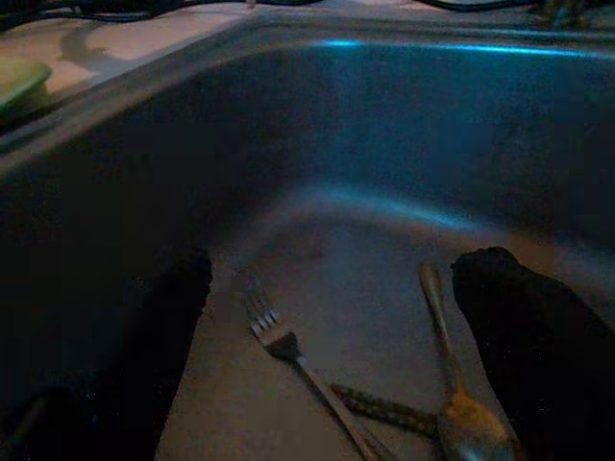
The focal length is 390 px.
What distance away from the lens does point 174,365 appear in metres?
0.079

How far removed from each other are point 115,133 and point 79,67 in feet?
0.359

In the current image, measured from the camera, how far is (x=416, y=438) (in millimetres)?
254

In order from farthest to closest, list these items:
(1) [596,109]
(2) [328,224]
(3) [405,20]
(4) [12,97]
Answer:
(2) [328,224] → (3) [405,20] → (1) [596,109] → (4) [12,97]

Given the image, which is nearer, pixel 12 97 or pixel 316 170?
pixel 12 97

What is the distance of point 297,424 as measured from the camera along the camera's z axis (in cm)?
26.7

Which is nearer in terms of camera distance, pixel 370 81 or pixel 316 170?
pixel 370 81

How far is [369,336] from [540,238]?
0.178 m

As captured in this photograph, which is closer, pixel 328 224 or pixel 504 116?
pixel 504 116

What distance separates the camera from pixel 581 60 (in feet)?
0.854

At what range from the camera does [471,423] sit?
0.242m

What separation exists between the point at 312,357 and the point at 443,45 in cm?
26.2

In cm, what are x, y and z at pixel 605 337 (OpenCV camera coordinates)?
(5.0, 1.9, 6.5)

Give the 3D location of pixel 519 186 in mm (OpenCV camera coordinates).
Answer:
(178, -33, 323)

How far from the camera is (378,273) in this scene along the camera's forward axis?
34.9cm

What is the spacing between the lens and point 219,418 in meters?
0.274

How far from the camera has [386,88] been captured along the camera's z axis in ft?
1.070

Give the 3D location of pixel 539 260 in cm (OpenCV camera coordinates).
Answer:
(20.3, 3.0, 33.6)

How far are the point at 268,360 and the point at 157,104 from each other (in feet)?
0.695

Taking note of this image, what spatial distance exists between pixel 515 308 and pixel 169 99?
27.7 cm

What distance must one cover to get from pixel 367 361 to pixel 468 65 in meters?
0.239

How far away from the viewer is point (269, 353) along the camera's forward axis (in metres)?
0.306

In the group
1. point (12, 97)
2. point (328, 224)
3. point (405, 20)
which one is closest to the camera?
point (12, 97)
